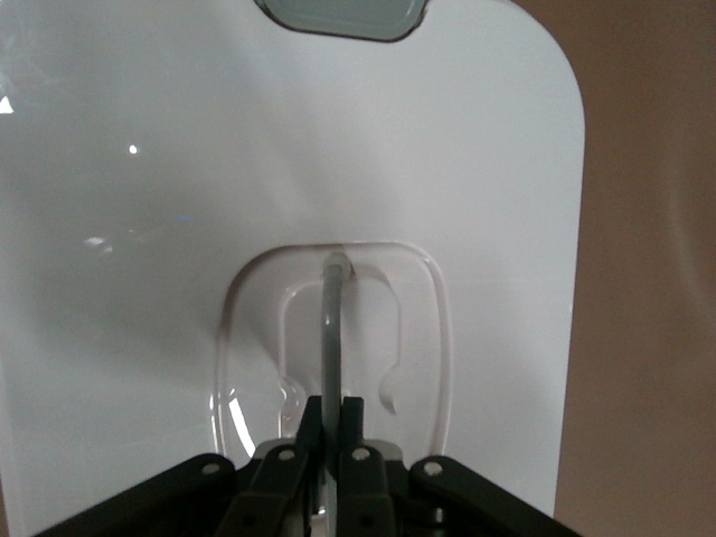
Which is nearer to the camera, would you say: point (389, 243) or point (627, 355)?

Point (389, 243).

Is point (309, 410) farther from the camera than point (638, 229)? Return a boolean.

False

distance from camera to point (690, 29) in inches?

16.1 inches.

